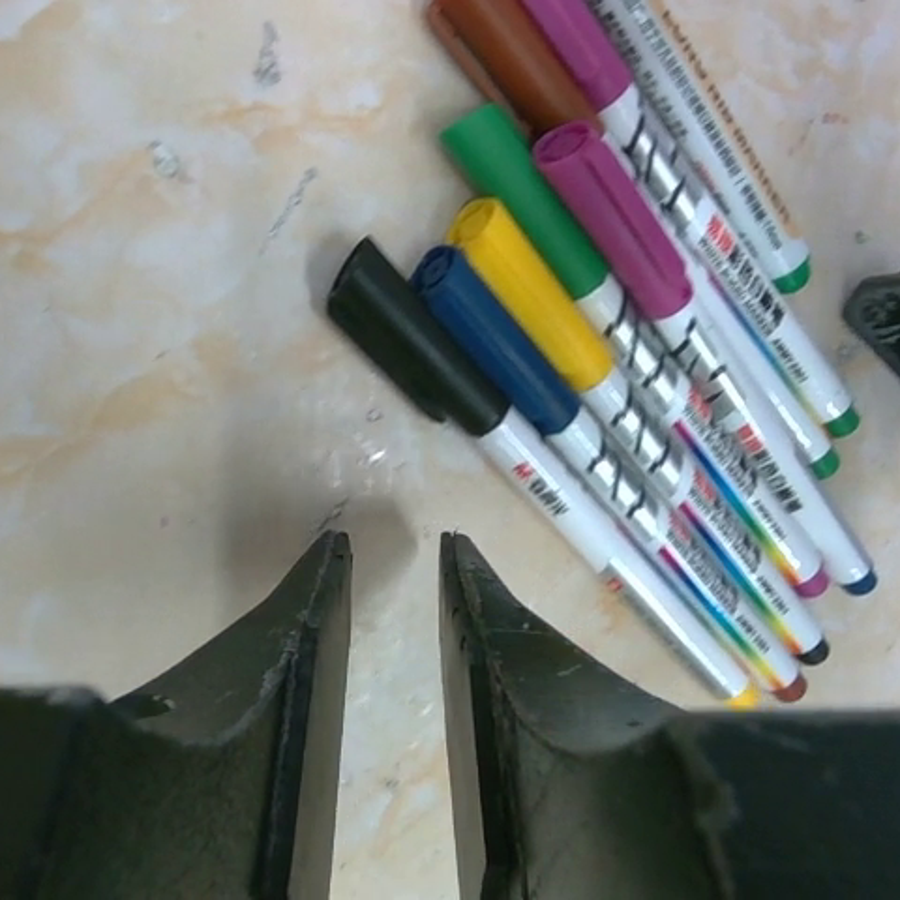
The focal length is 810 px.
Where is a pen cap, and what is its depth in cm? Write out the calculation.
Location: (381, 317)
Edge pixels: (341, 268), (486, 432)
Size in the image = √((486 − 341)² + (432 − 268)²) = 219 px
Physical size ≈ 4.1 cm
Depth = focal length × physical size / size in the image = 810 × 4.1 / 219 = 15.2 cm
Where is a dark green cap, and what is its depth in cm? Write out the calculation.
Location: (486, 145)
Edge pixels: (465, 117), (593, 288)
Size in the image = √((593 − 465)² + (288 − 117)²) = 214 px
Physical size ≈ 4.0 cm
Depth = focal length × physical size / size in the image = 810 × 4.0 / 214 = 15.1 cm
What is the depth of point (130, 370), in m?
0.135
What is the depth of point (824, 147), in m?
0.189
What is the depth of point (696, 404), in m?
0.172
